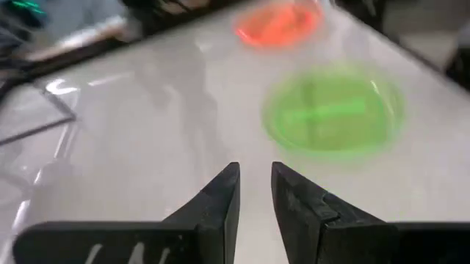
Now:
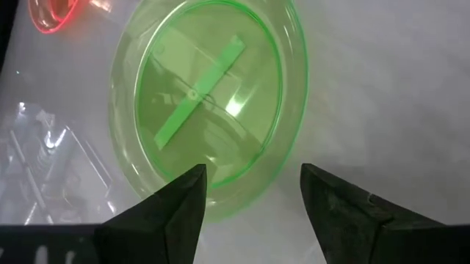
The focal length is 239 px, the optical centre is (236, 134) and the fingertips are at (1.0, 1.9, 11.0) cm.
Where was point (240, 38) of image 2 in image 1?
[365, 103]
